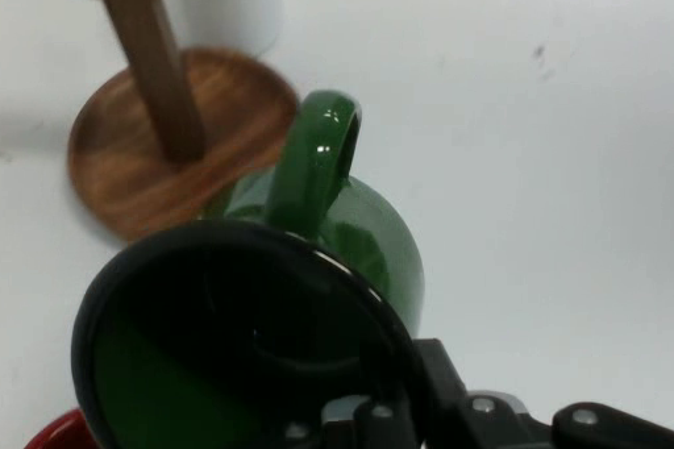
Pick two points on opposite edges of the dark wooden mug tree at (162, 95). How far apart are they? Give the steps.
Real size ≈ 12.7 cm
Opposite edges: (81, 109), (279, 77)
Size in pixels = √((279 − 81)² + (109 − 77)²) = 201 px
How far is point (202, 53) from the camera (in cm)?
49.9
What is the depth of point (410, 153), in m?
0.478
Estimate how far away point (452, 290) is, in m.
0.442
